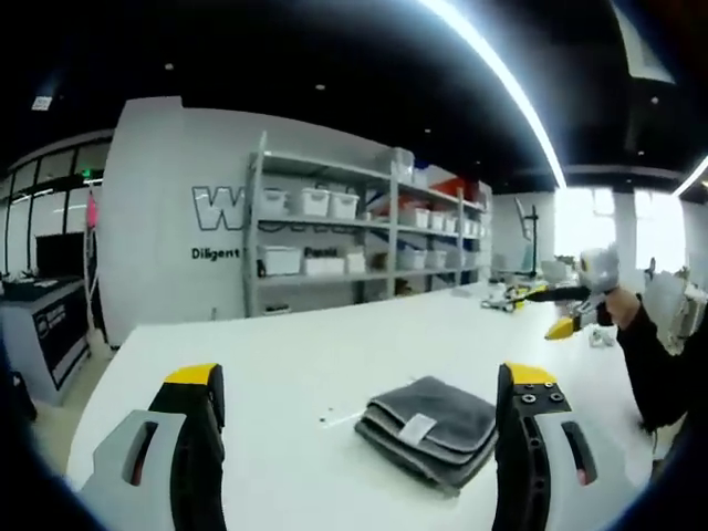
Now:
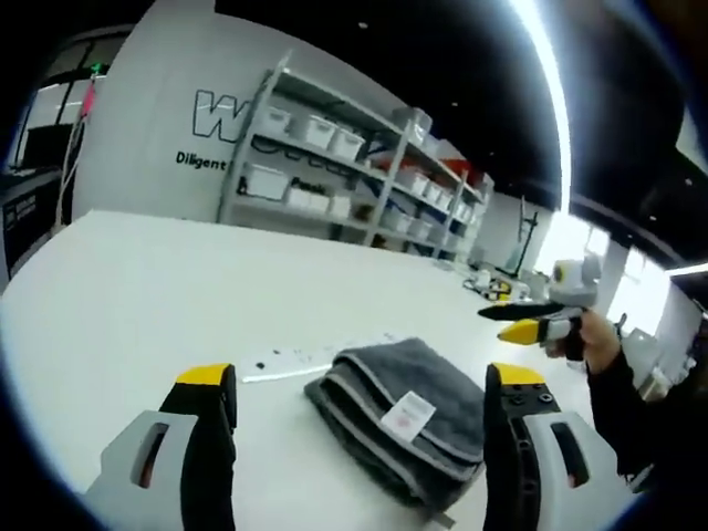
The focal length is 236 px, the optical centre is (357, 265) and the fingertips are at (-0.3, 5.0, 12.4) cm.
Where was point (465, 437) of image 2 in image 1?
[461, 435]
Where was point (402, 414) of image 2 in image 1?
[411, 428]
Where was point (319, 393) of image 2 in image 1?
[362, 427]
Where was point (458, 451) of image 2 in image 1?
[454, 445]
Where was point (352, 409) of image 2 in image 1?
[382, 432]
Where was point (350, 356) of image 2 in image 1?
[375, 401]
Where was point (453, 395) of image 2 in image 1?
[451, 408]
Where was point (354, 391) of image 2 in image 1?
[381, 421]
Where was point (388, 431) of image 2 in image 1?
[403, 440]
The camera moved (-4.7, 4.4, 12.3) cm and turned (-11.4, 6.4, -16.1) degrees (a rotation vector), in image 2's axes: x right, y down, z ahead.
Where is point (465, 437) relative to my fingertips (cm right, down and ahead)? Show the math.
Same point in image 1: (461, 435)
Lens distortion: too large to triangulate
Depth by eye ~ 14.5 cm
Right of the camera ~ 9.2 cm
Down from the camera ~ 14.7 cm
Offset = (right, down, depth) - fingertips = (9.2, 14.7, 14.5) - (-0.3, 5.0, 12.4) = (9.5, 9.7, 2.1) cm
Would closing now pinch that exact spot? no
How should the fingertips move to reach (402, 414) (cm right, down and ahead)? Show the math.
Same point in image 1: (411, 428)
Lens distortion: significant, but it mostly cancels in the depth
With the camera's turn undone = (411, 428) rotated by (11.4, -6.4, 16.1) degrees = (344, 370)
Parallax in x = 344 - 402 = -58 px
Pixels from centre = 344 - 357 = -13 px
Depth = (focal length * move right - pixels from centre * move ahead) / parallax = (236 * (-4.7) - (-13) * 12.3) / (-58) = (-1109.2 - (-159.9)) / (-58) = -949.3 / (-58) = 16.4 cm
Right of the camera ~ 3.7 cm
Down from the camera ~ 12.3 cm
Offset = (right, down, depth) - fingertips = (3.7, 12.3, 16.4) - (-0.3, 5.0, 12.4) = (4.0, 7.3, 4.0) cm
Would closing now pinch that exact spot? no
